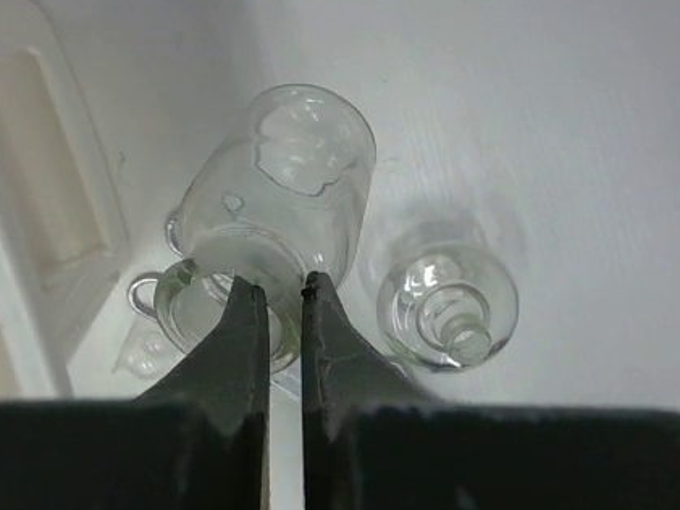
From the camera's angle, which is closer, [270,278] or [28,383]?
[270,278]

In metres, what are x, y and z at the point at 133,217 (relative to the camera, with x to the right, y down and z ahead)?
(-0.127, -0.023, 0.380)

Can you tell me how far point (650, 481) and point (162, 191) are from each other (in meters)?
0.37

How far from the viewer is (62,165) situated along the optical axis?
290mm

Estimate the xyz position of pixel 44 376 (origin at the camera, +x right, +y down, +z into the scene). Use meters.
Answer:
(-0.102, 0.042, 0.214)

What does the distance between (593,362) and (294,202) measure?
0.32 m

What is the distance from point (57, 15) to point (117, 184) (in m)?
0.10

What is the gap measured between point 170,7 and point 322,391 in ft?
1.04

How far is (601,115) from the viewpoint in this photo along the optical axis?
37.2cm

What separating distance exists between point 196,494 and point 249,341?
0.213ft

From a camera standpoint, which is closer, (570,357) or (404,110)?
(404,110)

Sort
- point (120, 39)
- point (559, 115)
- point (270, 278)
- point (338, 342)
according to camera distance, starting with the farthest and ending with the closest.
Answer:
point (559, 115) → point (120, 39) → point (270, 278) → point (338, 342)

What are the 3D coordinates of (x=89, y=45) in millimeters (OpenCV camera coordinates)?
(-144, -120, 346)

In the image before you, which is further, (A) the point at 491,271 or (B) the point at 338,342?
(A) the point at 491,271

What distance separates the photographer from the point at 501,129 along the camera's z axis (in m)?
0.37

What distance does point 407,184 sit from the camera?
0.38 metres

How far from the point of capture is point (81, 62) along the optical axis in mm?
348

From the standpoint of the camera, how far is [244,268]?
147 millimetres

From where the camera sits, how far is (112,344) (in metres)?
0.41

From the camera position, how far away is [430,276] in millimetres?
396

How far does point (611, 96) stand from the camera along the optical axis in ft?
1.21

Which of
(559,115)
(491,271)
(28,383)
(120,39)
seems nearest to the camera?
(28,383)

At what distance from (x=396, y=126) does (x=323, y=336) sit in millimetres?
282
